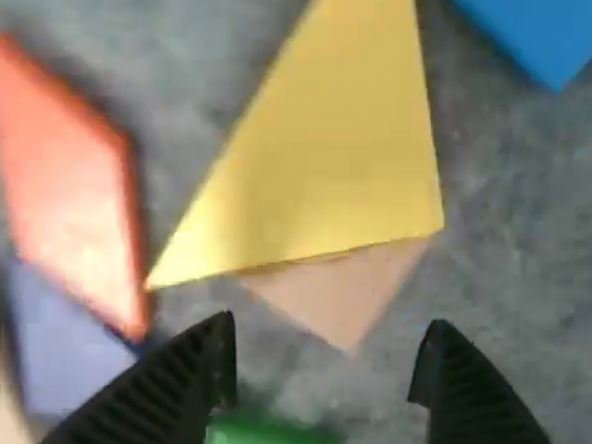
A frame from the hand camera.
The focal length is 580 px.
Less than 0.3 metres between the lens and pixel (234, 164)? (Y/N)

Y

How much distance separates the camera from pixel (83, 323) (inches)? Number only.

5.8

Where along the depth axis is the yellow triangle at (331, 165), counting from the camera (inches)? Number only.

4.7

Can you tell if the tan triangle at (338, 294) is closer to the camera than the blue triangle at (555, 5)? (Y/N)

N

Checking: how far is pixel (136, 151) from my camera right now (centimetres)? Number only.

13.3

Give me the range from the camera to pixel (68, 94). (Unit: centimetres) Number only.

12.6

